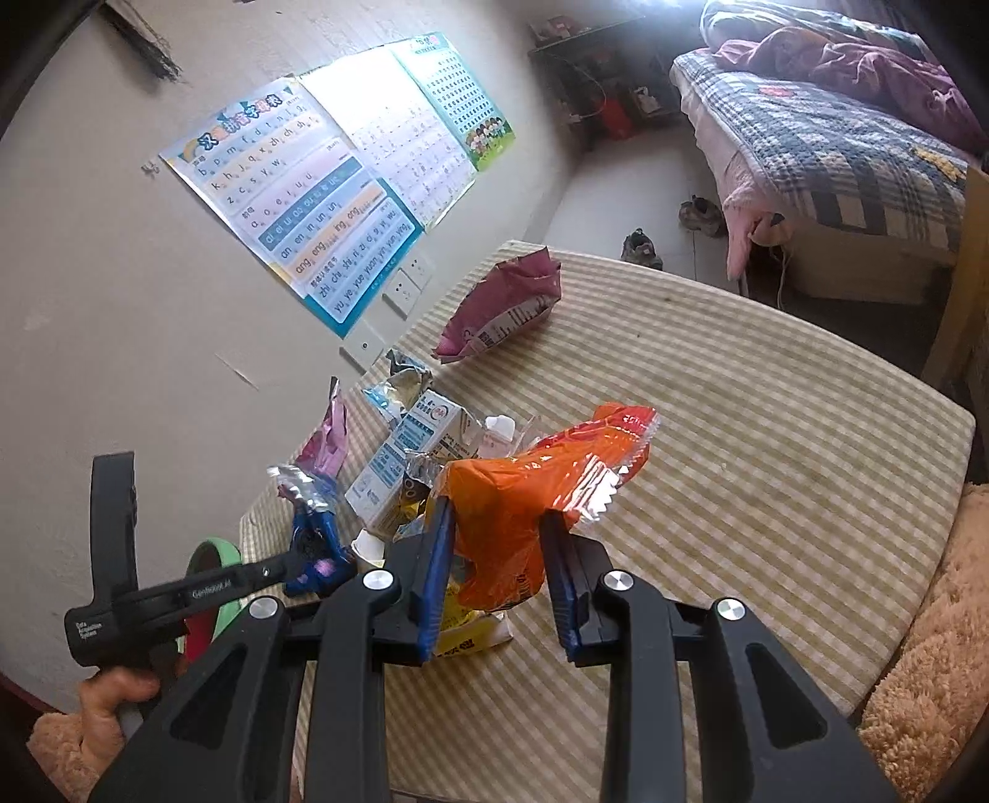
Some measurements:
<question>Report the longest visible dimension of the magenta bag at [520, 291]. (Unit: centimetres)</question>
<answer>11.8 cm</answer>
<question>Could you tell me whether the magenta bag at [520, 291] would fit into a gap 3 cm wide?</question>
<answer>no</answer>
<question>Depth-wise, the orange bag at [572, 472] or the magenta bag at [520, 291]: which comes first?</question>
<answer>the orange bag</answer>
